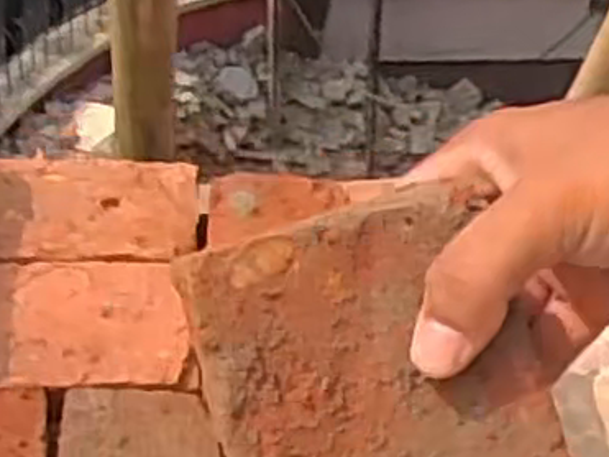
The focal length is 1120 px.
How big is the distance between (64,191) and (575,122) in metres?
0.569

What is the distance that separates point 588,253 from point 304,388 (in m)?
0.089

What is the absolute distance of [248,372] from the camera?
0.329 metres

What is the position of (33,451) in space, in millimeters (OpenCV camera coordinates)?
(-172, 141, 696)

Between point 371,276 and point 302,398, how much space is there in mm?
41

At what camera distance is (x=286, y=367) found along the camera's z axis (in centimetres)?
33.1

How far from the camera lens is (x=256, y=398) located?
1.077 ft

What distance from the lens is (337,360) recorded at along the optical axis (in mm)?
335

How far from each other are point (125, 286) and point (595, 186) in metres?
0.514

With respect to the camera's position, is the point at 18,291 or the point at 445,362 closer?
the point at 445,362

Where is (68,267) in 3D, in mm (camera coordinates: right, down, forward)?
(-170, 28, 799)

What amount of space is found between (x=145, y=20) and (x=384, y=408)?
2.938 feet

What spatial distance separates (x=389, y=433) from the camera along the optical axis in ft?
1.105

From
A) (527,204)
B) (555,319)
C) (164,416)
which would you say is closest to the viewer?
(527,204)

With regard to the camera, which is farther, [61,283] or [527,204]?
[61,283]

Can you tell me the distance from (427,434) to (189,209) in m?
0.537

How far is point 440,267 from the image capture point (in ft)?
1.078

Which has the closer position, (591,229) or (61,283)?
(591,229)

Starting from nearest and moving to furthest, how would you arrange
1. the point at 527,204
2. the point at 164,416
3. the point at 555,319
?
the point at 527,204 < the point at 555,319 < the point at 164,416

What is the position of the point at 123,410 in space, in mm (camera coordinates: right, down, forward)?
(-119, 120, 733)

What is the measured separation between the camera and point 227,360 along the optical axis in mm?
328

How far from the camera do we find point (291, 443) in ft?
1.082

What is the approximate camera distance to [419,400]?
0.338 metres
